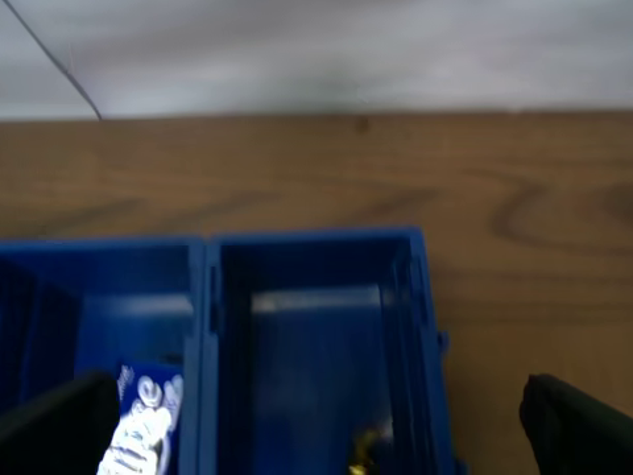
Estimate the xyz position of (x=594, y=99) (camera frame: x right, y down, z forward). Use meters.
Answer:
(0.206, -0.102, 0.314)

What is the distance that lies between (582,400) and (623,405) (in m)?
0.229

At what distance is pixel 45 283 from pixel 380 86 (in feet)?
0.760

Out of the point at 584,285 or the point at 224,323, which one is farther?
the point at 584,285

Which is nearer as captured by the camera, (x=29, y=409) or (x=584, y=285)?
(x=29, y=409)

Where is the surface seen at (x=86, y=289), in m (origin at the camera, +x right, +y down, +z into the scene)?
(-0.127, 0.029, 0.241)

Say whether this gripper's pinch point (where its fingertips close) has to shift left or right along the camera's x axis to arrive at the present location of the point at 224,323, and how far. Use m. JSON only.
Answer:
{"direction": "left", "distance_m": 0.042}

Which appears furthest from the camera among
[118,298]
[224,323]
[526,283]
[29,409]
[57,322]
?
[526,283]

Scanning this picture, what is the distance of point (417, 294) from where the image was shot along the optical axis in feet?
0.617

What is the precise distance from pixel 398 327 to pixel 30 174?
26.3 centimetres

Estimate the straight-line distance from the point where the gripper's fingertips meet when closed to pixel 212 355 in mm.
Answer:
87

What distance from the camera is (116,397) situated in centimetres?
9.8

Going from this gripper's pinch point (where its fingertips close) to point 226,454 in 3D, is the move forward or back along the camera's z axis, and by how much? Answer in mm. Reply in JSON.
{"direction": "forward", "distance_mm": 75}

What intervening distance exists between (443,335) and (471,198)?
149 millimetres

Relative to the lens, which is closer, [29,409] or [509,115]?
[29,409]

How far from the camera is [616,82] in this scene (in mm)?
299

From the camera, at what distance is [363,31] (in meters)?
0.251

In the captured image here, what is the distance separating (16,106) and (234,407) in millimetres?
256

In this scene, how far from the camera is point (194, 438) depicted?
16.2 cm

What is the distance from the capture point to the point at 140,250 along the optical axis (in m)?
0.196

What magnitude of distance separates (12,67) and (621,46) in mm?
380

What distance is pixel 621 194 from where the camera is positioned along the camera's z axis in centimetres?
30.4

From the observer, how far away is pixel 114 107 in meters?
0.303

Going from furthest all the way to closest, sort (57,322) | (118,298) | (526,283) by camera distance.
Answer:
(526,283) > (118,298) > (57,322)

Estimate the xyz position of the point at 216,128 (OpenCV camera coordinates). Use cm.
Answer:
(-7.1, -7.8, 31.1)

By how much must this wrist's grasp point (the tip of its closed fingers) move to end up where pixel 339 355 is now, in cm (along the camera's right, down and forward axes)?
(1.1, 3.7, 15.1)

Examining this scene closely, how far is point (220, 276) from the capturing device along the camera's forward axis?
0.624 ft
